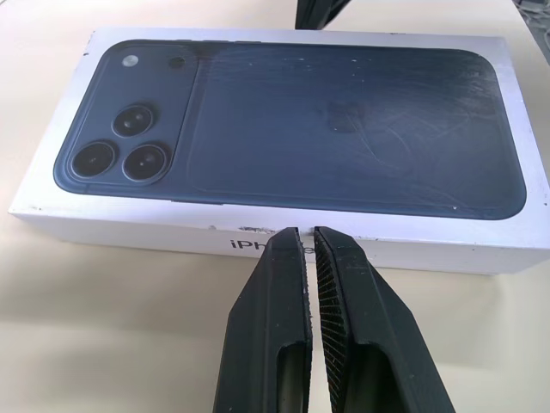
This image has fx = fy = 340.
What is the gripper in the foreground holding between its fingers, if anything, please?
Nothing is between its fingers
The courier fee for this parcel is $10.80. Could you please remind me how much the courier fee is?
The courier fee is $10.80.
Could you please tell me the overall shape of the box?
Rectangular, with a flat top
Estimate how far from the lens the white box at column 412, row 255 is. Tell me briefly.
Around 0.115m.
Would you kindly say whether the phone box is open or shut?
It is shut
